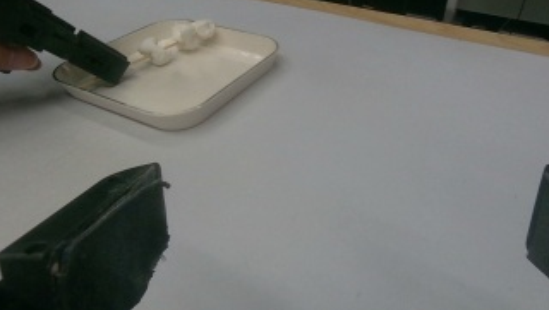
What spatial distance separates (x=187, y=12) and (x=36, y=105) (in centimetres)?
22.5

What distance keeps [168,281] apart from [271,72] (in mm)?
214

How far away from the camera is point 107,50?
30.8 centimetres

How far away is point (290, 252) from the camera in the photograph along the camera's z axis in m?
0.19

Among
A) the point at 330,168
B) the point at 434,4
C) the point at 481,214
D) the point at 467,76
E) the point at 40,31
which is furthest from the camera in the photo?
the point at 434,4

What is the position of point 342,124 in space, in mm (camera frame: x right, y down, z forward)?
(51, -23, 274)

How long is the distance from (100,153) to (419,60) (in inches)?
11.20

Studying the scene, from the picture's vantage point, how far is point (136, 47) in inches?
15.03

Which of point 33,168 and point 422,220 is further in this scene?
point 33,168

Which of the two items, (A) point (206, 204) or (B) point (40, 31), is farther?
(B) point (40, 31)

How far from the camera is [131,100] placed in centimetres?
31.2

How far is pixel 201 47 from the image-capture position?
387 mm

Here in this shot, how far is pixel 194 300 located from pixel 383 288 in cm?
8.7

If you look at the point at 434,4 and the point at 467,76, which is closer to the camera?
the point at 467,76

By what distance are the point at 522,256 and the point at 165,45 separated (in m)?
0.35

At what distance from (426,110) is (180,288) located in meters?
0.21

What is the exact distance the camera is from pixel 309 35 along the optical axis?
40.4cm

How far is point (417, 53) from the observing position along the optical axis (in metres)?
0.36

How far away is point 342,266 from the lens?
181mm

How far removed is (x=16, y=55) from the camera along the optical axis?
0.28 m

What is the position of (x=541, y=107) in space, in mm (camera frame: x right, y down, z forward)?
(211, -38, 276)

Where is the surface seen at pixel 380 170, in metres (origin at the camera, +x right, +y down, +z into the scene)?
(0.067, 0.010, 0.232)

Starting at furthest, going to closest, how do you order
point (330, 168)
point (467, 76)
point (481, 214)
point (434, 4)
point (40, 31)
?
1. point (434, 4)
2. point (467, 76)
3. point (40, 31)
4. point (330, 168)
5. point (481, 214)
